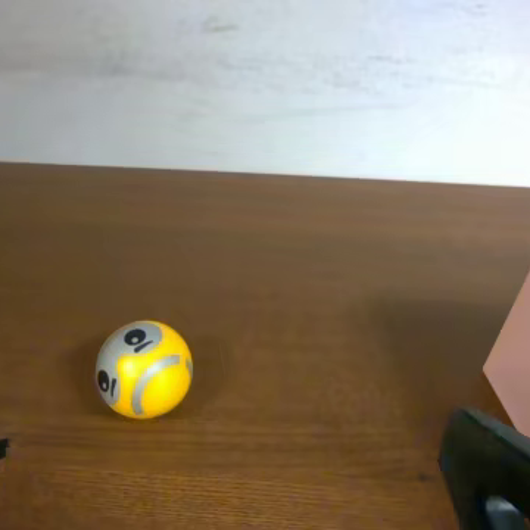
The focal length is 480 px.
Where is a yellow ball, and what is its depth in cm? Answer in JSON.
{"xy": [145, 359], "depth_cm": 26.8}
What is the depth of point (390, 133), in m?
0.584
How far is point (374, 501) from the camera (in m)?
0.258
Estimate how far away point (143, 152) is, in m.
0.617
